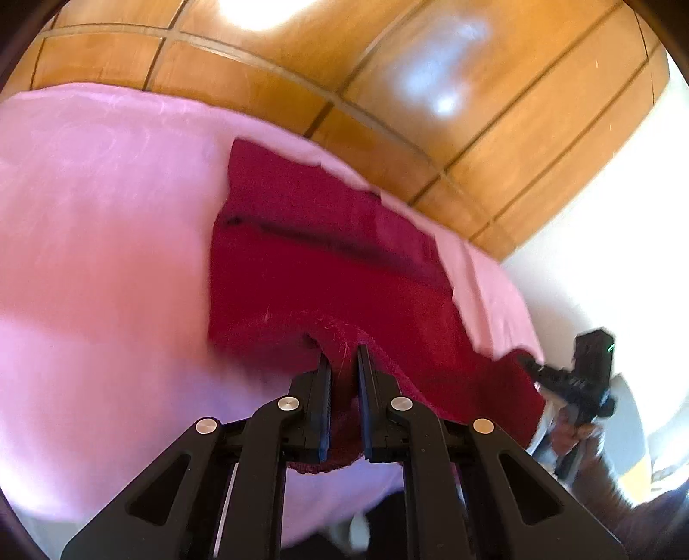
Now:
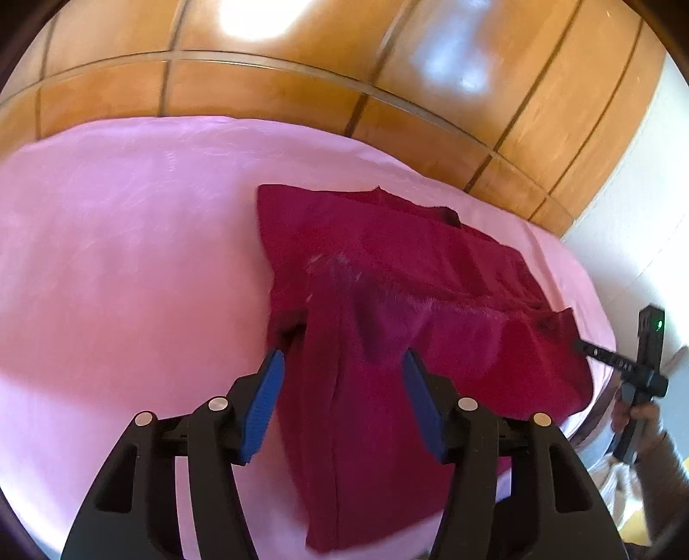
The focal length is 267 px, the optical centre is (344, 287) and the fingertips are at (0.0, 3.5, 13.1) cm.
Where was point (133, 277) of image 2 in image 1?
[101, 233]
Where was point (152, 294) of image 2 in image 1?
[115, 246]
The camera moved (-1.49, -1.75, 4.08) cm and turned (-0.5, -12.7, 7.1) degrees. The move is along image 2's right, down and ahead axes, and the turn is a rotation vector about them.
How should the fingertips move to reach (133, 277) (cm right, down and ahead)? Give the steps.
In image 1: (101, 233)
Lens distortion: too large to triangulate
Estimated depth ≈ 15.2 cm
Right of the camera ≈ -15.7 cm
Down from the camera ≈ -0.8 cm
From the fingertips = (right, down, depth) − fingertips = (-15.7, -0.8, 15.2) − (0.0, 3.5, 13.1) = (-15.7, -4.3, 2.1) cm
Between the fingers? no
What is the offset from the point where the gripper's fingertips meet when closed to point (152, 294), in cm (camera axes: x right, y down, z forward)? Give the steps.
In image 1: (115, 246)
Lens distortion: too large to triangulate
Estimated depth ≈ 15.3 cm
Right of the camera ≈ -13.6 cm
Down from the camera ≈ 0.4 cm
From the fingertips = (right, down, depth) − fingertips = (-13.6, 0.4, 15.3) − (0.0, 3.5, 13.1) = (-13.6, -3.1, 2.2) cm
Between the fingers? no
